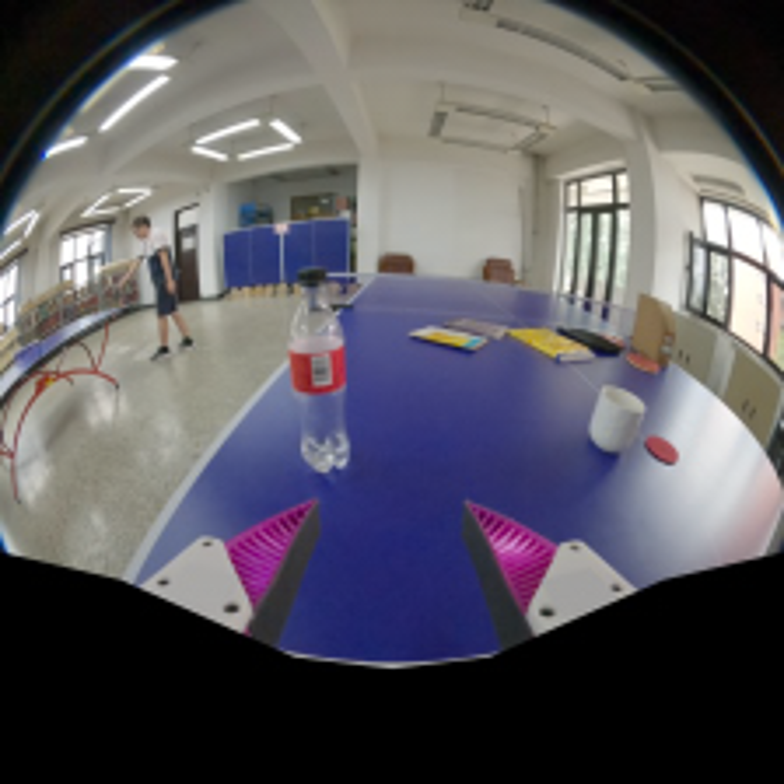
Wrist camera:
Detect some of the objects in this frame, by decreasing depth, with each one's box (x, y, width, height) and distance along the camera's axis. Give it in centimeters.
blue folding partition: [248, 224, 32, 63]; 589.7 cm
brown chair: [483, 259, 31, 25]; 573.2 cm
blue folding partition: [224, 231, 28, 56]; 568.6 cm
blue folding partition: [312, 217, 38, 56]; 566.3 cm
blue folding partition: [284, 220, 28, 64]; 563.1 cm
brown chair: [378, 252, 35, 21]; 562.5 cm
black object: [556, 329, 67, 28]; 101.8 cm
yellow booklet: [508, 329, 87, 35]; 93.6 cm
red round coaster: [626, 350, 36, 24]; 85.7 cm
white cup: [588, 385, 56, 67]; 37.1 cm
clear plastic bottle: [287, 266, 63, 206]; 29.9 cm
black object: [298, 266, 28, 21]; 28.4 cm

